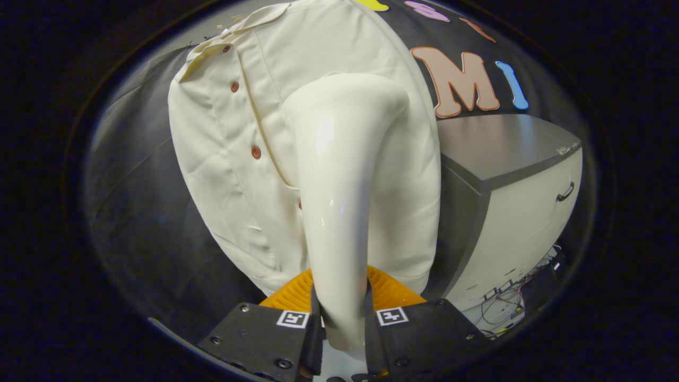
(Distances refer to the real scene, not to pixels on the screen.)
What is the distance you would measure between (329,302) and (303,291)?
0.019m

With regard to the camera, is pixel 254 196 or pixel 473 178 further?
pixel 254 196

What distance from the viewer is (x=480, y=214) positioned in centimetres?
12.7

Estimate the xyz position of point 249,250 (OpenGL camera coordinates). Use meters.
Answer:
(-0.155, -0.098, -0.242)

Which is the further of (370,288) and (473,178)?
(473,178)

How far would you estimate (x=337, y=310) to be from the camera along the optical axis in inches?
3.33

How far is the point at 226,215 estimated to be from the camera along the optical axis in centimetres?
21.5

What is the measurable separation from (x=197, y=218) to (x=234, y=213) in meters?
0.262

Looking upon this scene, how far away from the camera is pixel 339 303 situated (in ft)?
0.280

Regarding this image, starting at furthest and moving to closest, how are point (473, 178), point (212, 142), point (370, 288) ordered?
point (212, 142)
point (473, 178)
point (370, 288)

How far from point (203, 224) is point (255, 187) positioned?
32.5 centimetres

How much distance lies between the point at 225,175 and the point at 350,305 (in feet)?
0.689

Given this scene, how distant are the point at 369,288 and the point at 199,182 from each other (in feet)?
0.865

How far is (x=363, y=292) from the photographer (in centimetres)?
9.1

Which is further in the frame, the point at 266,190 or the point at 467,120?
the point at 467,120

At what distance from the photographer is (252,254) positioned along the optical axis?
0.808 feet

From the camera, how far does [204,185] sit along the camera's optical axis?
0.192 meters

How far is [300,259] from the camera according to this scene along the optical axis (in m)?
0.230

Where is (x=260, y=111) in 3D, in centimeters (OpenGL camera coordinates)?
(-8.8, 10.5, -14.7)

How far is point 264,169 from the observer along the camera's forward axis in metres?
0.172

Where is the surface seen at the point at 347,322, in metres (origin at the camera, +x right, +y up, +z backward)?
(0.002, -0.092, -0.084)

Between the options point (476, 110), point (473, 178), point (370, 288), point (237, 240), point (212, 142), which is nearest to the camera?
point (370, 288)

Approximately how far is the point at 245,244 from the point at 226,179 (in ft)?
0.411
